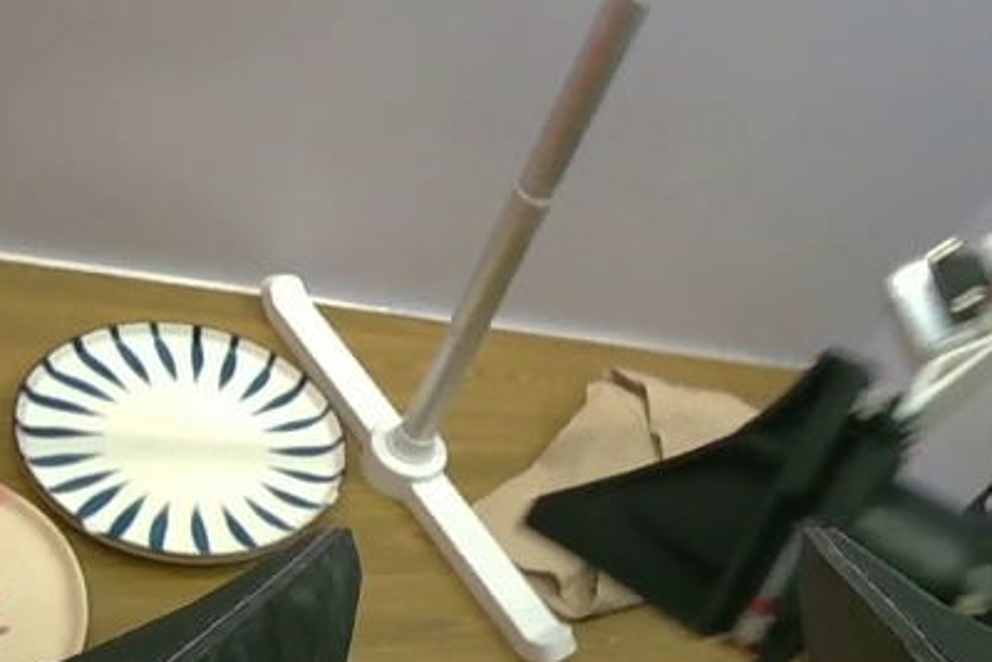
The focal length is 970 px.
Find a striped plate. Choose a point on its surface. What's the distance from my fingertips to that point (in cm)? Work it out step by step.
Where the fingertips would meet: pixel (575, 551), depth ~ 14.9 cm
Striped plate: pixel (177, 440), depth ~ 63.0 cm
Forward = object depth - fingertip depth = 63.0 - 14.9 = 48.1 cm
Right of the fingertips ~ -28.0 cm
Down from the fingertips ~ -1.1 cm
Total distance = sqrt(forward**2 + right**2 + down**2) = sqrt(48.1**2 + (-28.0)**2 + (-1.1)**2) = 55.7 cm
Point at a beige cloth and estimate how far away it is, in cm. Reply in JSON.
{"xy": [636, 417], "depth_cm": 80.9}
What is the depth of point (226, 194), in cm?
70.7
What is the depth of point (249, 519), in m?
0.61
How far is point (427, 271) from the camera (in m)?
0.82
